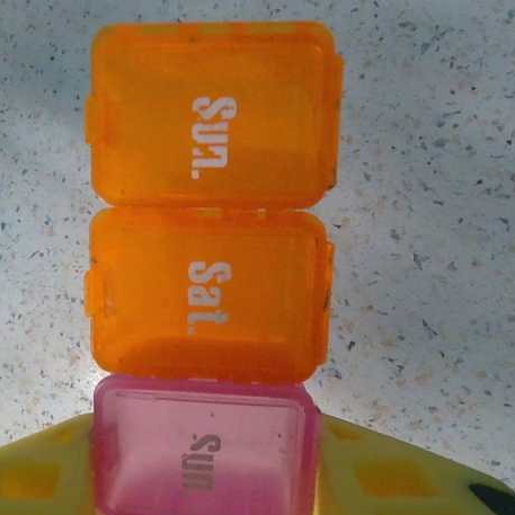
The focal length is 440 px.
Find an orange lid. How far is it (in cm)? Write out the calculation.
Position in the image: (211, 113)
Opposite edges: (87, 114), (338, 114)
Apparent span = 338 - 87 = 251 px
Real span ≈ 4.0 cm
Depth = focal length × real span / apparent span = 440 × 4.0 / 251 = 7.0 cm
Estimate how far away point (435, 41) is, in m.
0.156
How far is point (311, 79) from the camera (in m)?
0.067
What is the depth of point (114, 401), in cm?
7.5
